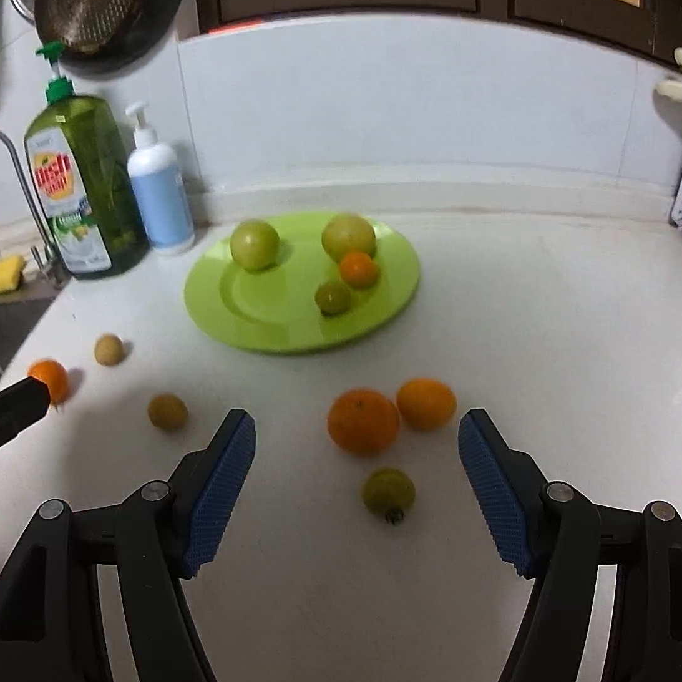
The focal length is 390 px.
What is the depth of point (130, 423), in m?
0.245
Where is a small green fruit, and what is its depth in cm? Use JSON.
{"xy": [388, 492], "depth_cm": 18.7}
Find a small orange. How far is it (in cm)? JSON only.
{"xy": [50, 375], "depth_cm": 24.0}
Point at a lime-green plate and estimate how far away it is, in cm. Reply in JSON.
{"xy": [239, 311], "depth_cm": 33.0}
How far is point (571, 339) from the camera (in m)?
0.295
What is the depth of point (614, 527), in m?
0.063
